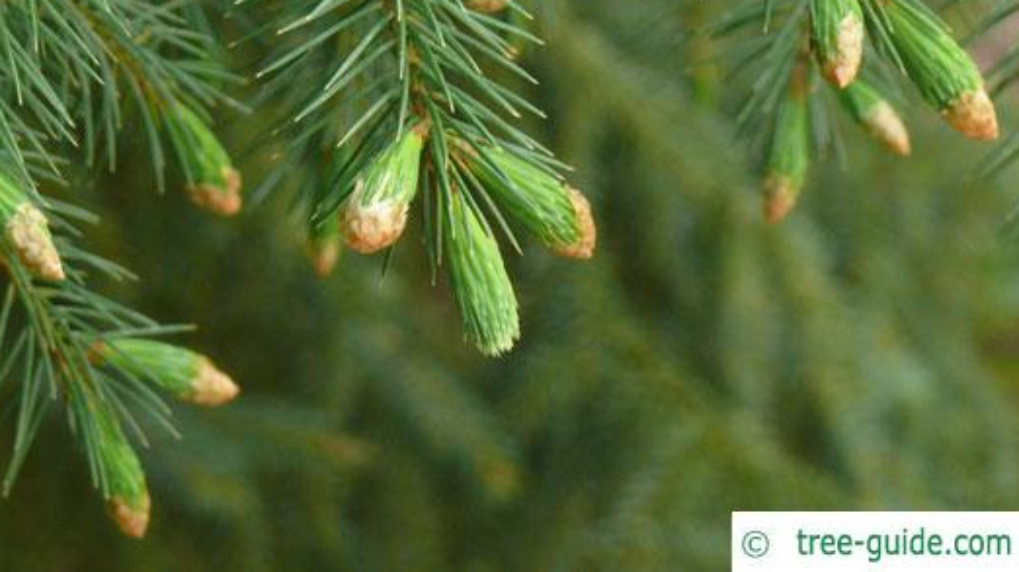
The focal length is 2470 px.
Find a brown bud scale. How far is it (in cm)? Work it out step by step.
Location: (582, 227)
Endpoints: (580, 192), (580, 258)
Size in the image = 258 - 192 = 66 px
Actual size ≈ 1.0 cm
Distance from the camera = focal length * actual size / size in the image = 2470 * 1.0 / 66 = 37.4 cm
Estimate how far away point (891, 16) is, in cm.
41.1
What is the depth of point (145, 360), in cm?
43.1
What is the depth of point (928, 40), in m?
0.41
